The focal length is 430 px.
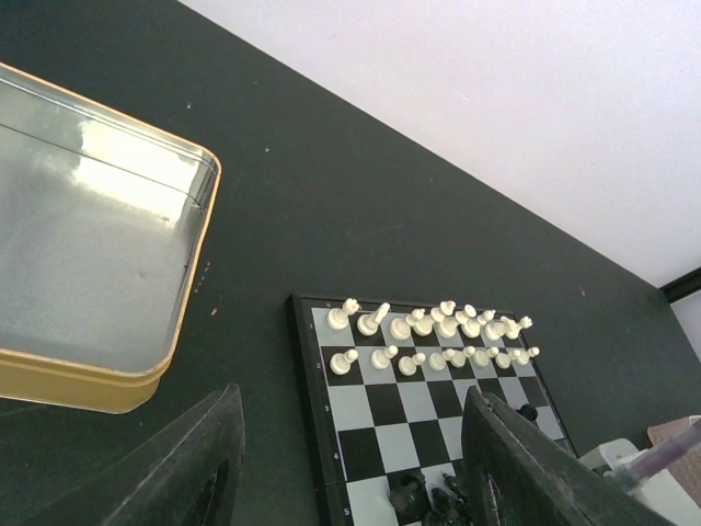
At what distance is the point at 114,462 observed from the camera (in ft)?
0.76

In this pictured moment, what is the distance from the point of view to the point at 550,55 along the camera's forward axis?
1.870ft

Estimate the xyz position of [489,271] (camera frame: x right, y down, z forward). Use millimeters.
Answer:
(174, 6, 545)

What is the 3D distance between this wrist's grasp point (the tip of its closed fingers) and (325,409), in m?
0.21

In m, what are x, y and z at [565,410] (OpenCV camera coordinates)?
(0.234, 0.158, 0.467)

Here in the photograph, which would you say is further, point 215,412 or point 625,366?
point 625,366

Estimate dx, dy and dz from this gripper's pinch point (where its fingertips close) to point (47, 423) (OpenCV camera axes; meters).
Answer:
(-0.163, 0.051, 0.130)

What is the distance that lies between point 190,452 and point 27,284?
0.26 m

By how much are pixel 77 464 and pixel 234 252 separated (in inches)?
7.08

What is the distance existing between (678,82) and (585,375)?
42.2 cm

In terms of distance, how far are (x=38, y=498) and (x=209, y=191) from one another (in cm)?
20.4

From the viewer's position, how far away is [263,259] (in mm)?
364

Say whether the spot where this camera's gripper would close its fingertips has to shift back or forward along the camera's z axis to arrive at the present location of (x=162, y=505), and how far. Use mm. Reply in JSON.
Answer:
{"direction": "back", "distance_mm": 35}

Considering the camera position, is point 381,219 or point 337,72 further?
point 337,72

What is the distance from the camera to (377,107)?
0.64m

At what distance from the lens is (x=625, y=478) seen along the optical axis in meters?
0.22

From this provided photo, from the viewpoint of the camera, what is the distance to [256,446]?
27.5 centimetres

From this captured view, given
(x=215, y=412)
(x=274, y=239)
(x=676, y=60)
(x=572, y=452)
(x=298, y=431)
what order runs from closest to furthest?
1. (x=215, y=412)
2. (x=298, y=431)
3. (x=274, y=239)
4. (x=572, y=452)
5. (x=676, y=60)

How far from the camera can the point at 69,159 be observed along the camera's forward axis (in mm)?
317

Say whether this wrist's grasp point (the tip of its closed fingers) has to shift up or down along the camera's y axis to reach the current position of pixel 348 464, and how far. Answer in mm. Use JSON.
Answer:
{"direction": "down", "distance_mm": 99}

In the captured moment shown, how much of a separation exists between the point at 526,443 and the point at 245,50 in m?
0.58

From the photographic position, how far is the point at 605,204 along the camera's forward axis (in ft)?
2.46

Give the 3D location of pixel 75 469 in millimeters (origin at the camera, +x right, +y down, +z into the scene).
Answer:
(-144, 106, 221)

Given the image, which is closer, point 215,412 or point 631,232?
point 215,412

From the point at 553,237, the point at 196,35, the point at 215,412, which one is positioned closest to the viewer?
the point at 215,412

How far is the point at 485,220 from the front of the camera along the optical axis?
615 mm

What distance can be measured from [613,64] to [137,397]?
67.3cm
